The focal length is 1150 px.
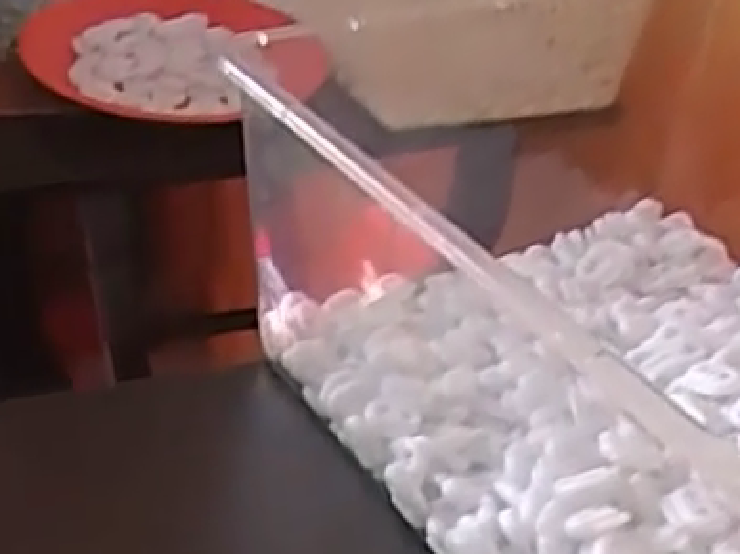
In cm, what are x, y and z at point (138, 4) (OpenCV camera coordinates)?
(-16.2, -19.1, 79.2)

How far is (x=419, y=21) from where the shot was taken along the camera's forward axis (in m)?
0.734

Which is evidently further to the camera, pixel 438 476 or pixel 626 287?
pixel 626 287

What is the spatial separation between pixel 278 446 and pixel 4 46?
1.309 ft

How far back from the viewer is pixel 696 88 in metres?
0.634

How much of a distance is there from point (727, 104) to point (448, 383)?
0.831ft

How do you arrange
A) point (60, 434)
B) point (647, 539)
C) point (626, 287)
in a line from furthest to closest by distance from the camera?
point (626, 287)
point (60, 434)
point (647, 539)

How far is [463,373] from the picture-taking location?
50.1cm

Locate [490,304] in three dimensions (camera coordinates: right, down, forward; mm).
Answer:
(53, 12, 530)

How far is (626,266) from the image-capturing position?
0.584 metres

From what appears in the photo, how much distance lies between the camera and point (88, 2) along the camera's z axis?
2.591 ft

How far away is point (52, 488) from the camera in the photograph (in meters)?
0.464

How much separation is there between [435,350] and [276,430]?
0.083 metres

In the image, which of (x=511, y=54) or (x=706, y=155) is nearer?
(x=706, y=155)

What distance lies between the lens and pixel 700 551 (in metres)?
0.406

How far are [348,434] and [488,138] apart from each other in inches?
13.72

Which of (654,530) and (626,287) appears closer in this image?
(654,530)

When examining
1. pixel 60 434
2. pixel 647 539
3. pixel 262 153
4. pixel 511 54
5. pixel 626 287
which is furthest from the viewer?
pixel 511 54

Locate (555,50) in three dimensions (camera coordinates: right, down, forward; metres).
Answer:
(0.115, -0.144, 0.752)

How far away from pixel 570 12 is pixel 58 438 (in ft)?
1.403

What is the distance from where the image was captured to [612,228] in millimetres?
609

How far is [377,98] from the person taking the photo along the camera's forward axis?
788 mm

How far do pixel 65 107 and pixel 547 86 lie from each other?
310mm
